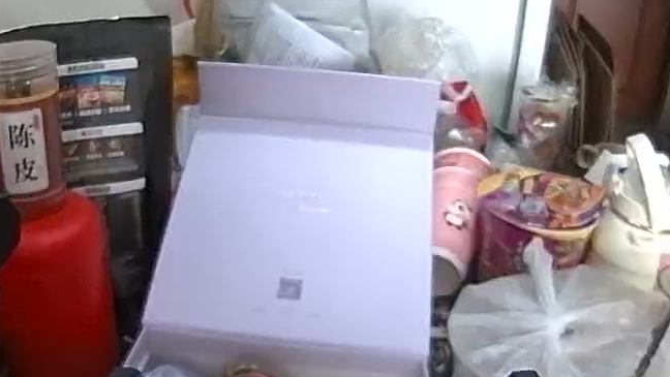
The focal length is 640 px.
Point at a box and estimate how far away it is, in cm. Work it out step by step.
Position in the image: (295, 255)
Endpoints: (133, 348), (426, 372)
Span in the image = √((426 - 133)² + (372 - 348)²) = 294 px
Physical span ≈ 23.0 cm
Distance = focal length · physical span / span in the image = 640 · 23.0 / 294 = 50.1 cm
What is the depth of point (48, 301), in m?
0.425
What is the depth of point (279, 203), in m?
0.546
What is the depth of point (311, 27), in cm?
71.2
